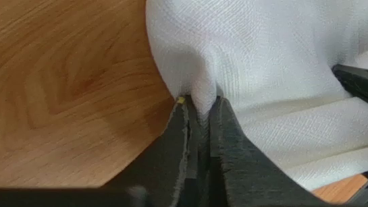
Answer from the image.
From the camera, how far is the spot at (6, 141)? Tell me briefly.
Close to 128 mm.

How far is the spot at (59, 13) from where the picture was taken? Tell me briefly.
118 mm, roughly.

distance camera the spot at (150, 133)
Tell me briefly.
The spot at (150, 133) sits about 156 mm away.

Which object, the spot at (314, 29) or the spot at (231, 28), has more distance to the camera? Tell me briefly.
The spot at (314, 29) sits farther back.

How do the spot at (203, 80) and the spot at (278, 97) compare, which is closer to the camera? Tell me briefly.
The spot at (203, 80), it seems.

